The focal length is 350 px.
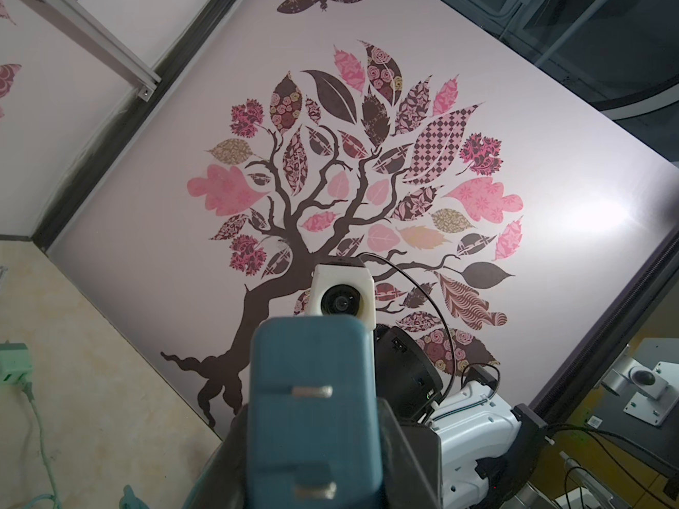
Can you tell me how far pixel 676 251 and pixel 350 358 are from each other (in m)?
0.86

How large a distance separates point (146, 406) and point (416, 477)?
0.66m

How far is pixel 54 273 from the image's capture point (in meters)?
0.67

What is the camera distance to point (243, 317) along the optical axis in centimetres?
74.4

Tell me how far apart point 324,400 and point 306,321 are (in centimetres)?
1.5

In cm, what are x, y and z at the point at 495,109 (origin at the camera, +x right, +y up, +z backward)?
(31.9, 28.2, -72.3)

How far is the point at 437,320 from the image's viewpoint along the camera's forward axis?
2.385 feet

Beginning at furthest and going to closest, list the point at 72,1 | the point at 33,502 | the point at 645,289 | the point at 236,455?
1. the point at 645,289
2. the point at 72,1
3. the point at 33,502
4. the point at 236,455

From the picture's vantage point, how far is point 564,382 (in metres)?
0.70

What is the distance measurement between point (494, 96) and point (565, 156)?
178 millimetres

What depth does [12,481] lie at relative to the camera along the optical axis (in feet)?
1.19

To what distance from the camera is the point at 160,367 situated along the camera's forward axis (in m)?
0.75

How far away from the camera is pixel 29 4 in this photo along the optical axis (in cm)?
46.5

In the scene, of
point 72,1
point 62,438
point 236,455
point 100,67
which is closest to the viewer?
point 236,455

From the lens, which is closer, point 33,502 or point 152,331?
point 33,502

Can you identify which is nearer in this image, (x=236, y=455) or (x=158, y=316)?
(x=236, y=455)

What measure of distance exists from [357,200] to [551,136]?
15.90 inches

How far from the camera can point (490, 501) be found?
0.43m

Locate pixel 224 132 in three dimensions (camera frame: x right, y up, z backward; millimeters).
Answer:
(-263, 262, -749)

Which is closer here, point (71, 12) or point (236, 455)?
point (236, 455)

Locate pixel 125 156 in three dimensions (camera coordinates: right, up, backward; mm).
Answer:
(-507, 217, -758)

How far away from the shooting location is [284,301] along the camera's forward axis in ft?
2.43

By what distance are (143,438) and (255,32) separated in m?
0.79
